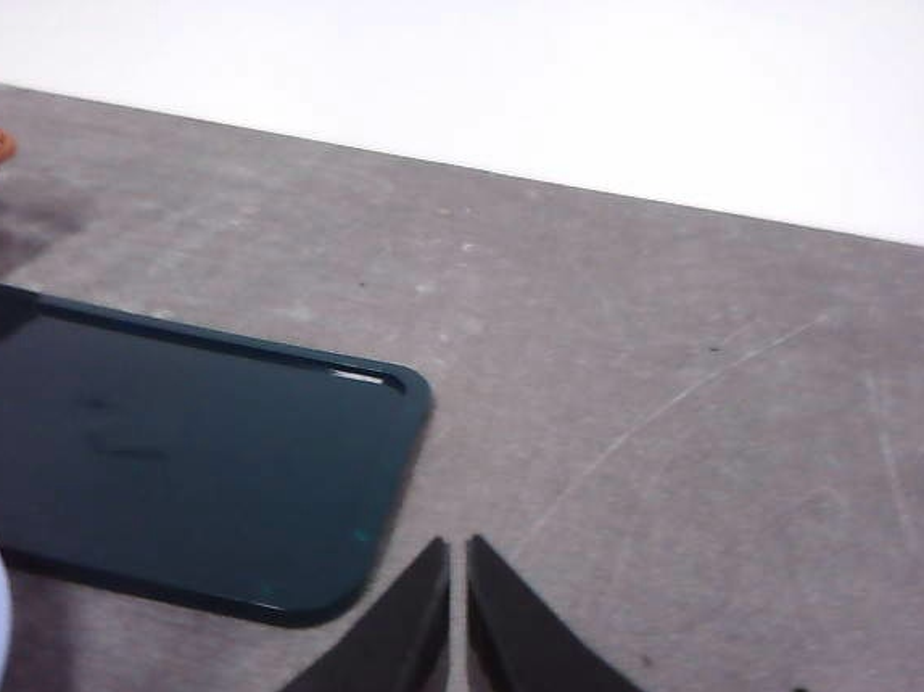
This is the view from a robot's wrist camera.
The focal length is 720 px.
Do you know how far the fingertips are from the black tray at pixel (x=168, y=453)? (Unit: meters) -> It's 0.216m.
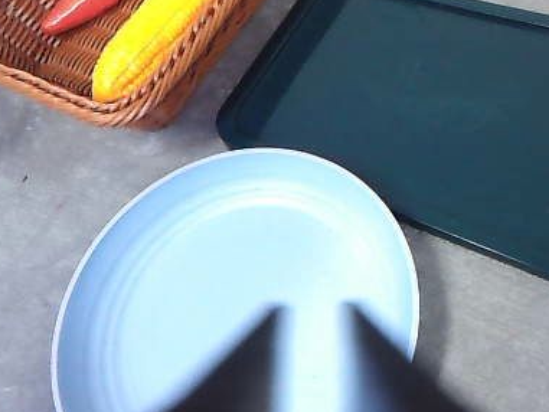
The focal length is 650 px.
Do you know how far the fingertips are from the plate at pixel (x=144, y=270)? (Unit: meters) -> It's 0.288m.
